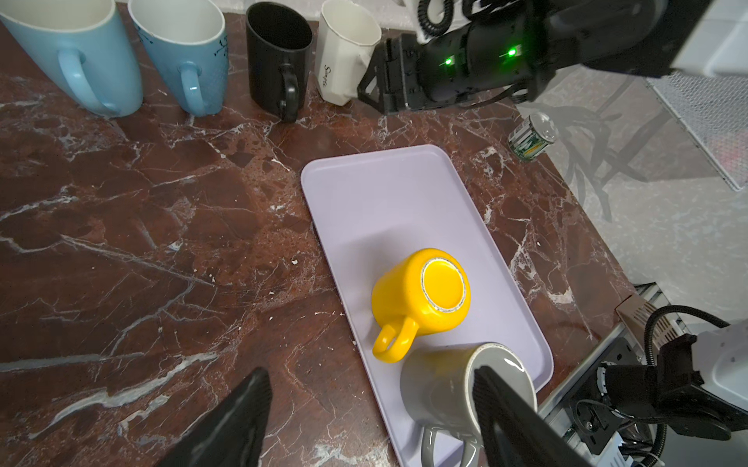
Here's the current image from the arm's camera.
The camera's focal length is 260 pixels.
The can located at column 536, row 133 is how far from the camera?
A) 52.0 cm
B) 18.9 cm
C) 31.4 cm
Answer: A
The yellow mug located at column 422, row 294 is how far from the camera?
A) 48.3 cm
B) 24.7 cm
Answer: B
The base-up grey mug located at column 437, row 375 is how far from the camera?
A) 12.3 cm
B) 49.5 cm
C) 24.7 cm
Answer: C
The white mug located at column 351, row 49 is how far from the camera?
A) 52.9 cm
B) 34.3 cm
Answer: B
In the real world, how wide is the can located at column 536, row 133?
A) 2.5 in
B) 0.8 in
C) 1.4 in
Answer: A
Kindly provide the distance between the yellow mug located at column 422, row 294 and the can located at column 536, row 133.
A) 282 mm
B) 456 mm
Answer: B
